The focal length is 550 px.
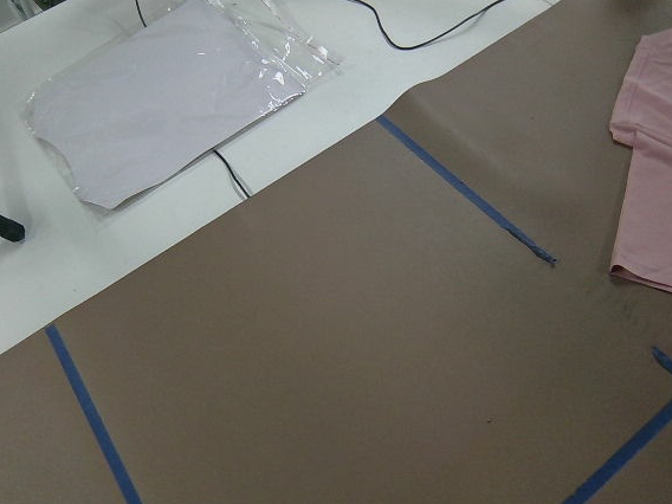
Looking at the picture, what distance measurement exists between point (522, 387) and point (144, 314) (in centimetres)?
34.4

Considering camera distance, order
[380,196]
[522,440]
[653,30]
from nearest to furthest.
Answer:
[522,440], [380,196], [653,30]

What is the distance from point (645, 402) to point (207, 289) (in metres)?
0.388

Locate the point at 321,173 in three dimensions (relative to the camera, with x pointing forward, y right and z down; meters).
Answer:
(0.588, -0.016, -0.084)

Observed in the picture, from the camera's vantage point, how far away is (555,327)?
1.540 feet

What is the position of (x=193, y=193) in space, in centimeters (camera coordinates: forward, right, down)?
(72.6, -18.7, -7.7)

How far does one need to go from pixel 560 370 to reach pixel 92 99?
0.742 metres

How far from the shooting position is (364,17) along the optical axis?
88.3 centimetres

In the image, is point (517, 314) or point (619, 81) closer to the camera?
point (517, 314)

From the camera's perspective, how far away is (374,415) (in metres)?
0.446

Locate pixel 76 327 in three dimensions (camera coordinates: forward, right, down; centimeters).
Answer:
(51.9, -24.5, 7.1)

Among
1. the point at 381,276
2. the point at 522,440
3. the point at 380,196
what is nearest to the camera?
the point at 522,440

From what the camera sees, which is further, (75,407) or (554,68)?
(554,68)

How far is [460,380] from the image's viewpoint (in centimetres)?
45.4

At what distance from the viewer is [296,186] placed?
0.582 meters

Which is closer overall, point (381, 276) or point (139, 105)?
point (381, 276)

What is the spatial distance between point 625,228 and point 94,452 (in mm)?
510

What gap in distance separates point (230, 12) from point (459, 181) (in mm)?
563

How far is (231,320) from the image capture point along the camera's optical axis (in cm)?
50.7

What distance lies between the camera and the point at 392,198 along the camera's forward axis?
22.04 inches

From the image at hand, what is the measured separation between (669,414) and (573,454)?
0.274ft

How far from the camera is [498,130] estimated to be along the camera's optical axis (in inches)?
23.32

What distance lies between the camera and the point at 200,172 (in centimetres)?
74.4
